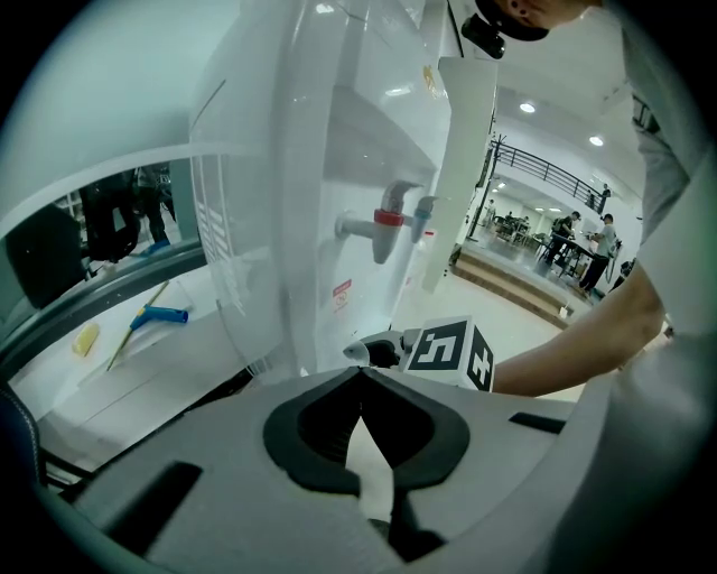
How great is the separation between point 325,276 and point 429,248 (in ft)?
3.67

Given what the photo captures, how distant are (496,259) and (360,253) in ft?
7.77

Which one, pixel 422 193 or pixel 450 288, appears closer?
pixel 422 193

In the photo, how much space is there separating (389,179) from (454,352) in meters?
0.18

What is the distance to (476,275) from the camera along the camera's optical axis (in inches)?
66.09

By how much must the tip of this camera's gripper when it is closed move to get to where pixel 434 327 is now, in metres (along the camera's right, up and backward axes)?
(0.070, 0.009, -0.051)

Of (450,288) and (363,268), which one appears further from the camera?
(450,288)

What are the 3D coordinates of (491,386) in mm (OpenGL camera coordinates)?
(130, -99, -124)

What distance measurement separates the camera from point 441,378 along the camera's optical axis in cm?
10.8

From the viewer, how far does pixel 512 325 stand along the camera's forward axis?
1.19m

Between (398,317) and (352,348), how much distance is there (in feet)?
2.74

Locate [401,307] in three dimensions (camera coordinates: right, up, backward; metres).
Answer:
(0.301, -0.157, -1.126)

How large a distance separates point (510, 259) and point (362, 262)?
9.129 ft

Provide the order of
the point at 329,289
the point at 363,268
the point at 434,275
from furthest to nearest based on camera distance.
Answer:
1. the point at 434,275
2. the point at 363,268
3. the point at 329,289

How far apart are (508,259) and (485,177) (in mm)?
1235

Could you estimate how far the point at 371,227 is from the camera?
5.58 inches

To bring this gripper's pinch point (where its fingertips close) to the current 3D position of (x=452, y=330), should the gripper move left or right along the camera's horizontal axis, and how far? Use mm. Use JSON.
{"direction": "right", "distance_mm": 79}

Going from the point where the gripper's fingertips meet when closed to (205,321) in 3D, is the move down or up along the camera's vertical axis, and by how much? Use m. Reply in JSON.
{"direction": "down", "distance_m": 0.044}

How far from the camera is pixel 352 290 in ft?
0.76

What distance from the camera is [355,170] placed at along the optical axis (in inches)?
5.15

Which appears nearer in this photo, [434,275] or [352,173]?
[352,173]

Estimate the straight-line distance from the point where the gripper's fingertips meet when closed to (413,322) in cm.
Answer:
100.3

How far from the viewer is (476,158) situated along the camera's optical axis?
0.82 metres

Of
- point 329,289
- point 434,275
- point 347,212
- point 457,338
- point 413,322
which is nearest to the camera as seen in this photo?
point 457,338

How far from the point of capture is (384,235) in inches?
5.30

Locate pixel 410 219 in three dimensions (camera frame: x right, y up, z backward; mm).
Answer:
(75, 93, -225)

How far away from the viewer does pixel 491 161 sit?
118.6 cm
